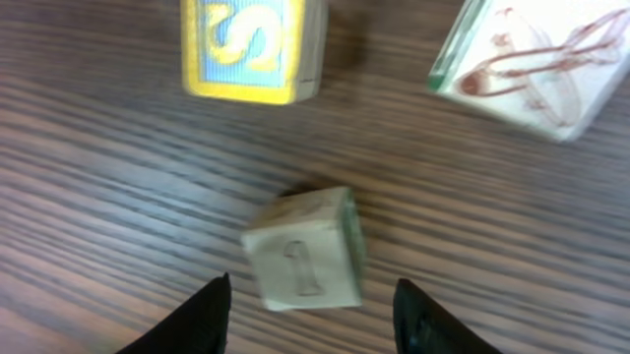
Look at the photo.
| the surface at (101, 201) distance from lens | 5.6 inches. |
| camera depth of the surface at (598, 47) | 2.5 inches. |
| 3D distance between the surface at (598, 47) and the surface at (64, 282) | 8.9 inches. |
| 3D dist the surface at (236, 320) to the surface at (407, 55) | 5.2 inches. |
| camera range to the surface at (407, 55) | 3.8 inches. |
